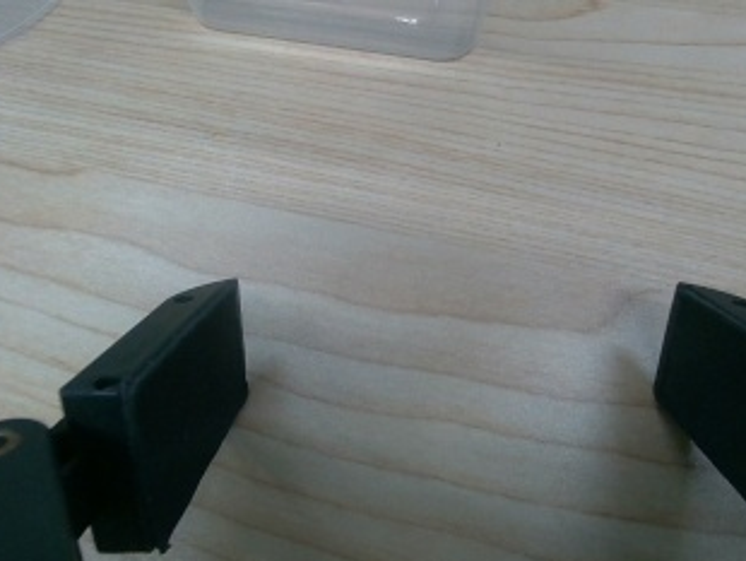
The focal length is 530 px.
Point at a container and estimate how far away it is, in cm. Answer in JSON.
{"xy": [422, 30], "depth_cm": 15.0}
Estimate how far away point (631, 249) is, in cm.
11.6
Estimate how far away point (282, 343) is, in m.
0.11
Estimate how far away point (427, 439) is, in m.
0.10
